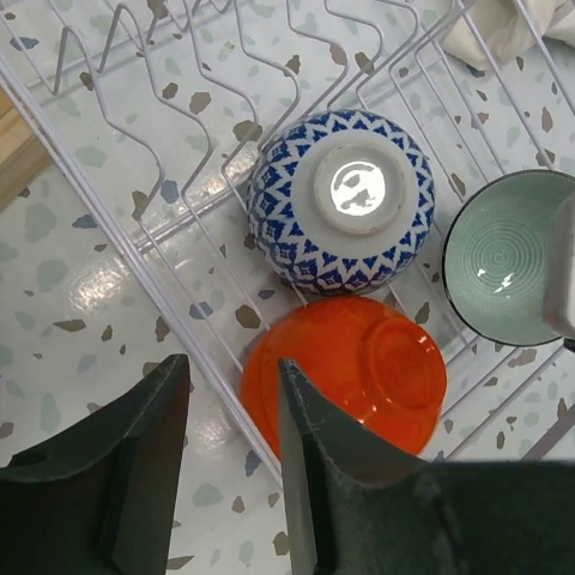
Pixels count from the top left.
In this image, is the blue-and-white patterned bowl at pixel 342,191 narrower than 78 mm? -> Nope.
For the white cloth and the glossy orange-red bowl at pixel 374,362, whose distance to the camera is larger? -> white cloth
